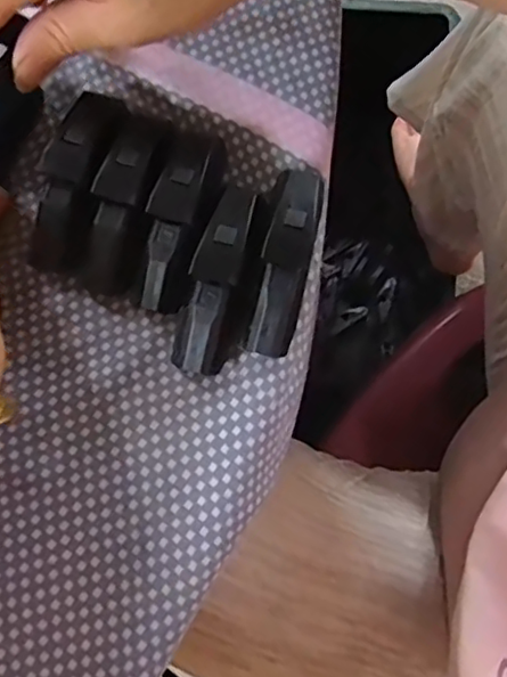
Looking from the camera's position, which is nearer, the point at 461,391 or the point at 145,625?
the point at 145,625

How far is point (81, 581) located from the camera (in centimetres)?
25.3

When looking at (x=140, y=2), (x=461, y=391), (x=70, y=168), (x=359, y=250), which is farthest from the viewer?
(x=359, y=250)

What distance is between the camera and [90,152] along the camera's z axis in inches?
9.65

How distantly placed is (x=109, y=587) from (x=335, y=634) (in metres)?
0.14

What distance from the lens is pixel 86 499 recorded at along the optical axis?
25.5 centimetres

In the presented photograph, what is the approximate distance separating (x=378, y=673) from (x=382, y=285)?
73.7 cm

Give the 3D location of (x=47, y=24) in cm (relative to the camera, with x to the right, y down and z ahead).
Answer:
(-7.4, -11.3, 22.9)

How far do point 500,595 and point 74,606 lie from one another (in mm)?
167

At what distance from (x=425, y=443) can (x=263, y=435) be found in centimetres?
37.4

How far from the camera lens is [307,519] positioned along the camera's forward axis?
342 mm

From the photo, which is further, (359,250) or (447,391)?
(359,250)

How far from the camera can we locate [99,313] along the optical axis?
263 mm

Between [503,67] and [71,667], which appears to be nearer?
[71,667]

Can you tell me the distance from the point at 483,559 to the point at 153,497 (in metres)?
0.15

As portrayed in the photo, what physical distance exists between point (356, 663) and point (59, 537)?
0.580 ft

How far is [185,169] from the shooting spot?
246 mm

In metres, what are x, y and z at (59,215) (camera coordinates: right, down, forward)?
(-0.073, -0.047, 0.248)

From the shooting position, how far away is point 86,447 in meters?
0.26

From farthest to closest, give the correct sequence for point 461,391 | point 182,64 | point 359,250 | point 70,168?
point 359,250, point 461,391, point 182,64, point 70,168

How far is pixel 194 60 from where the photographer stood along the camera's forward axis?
0.883ft

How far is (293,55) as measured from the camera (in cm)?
26.8

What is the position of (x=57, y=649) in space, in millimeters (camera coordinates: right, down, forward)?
(-69, 109, 252)
